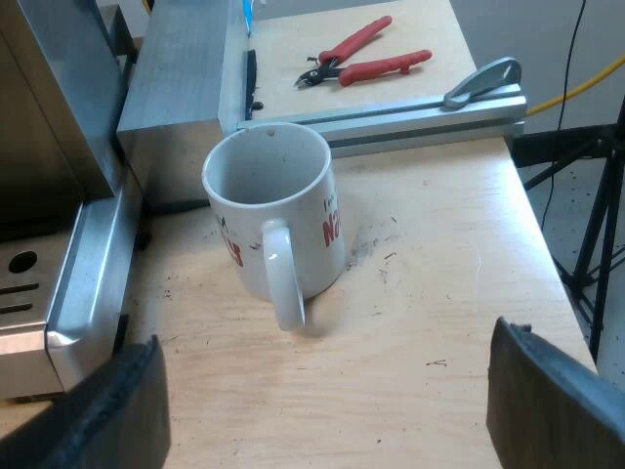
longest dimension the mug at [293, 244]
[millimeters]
It's 123 millimeters long.
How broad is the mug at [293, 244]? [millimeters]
About 79 millimeters across.
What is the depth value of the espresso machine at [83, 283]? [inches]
Approximately 15.1 inches.
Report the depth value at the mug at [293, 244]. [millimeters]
It's about 373 millimeters away.
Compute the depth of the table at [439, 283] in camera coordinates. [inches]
16.2 inches from the camera.
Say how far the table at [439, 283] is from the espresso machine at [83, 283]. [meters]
My estimate is 0.235 meters.
